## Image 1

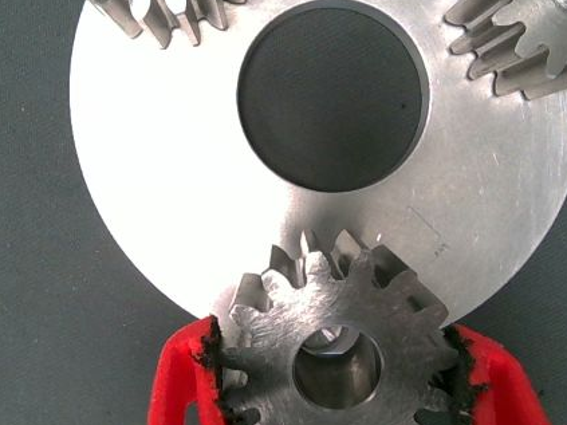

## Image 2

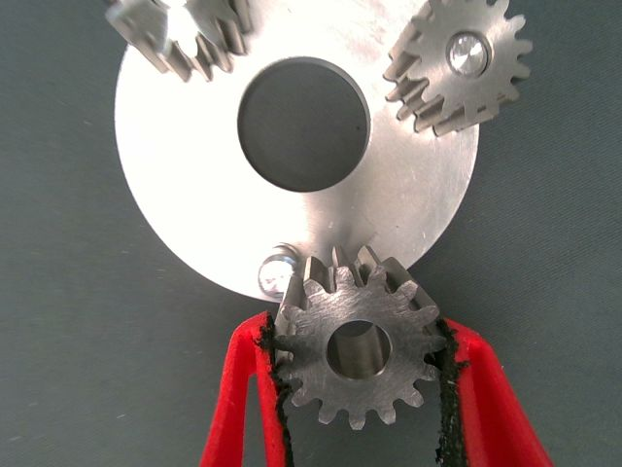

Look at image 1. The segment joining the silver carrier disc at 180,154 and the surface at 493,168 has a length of 8.3 cm.
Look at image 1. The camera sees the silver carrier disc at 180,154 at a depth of 13.5 cm.
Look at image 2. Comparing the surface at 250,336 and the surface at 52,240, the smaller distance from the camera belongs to the surface at 250,336.
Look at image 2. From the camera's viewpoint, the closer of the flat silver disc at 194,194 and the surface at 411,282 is the surface at 411,282.
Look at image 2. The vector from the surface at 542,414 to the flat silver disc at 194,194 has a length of 17.6 cm.
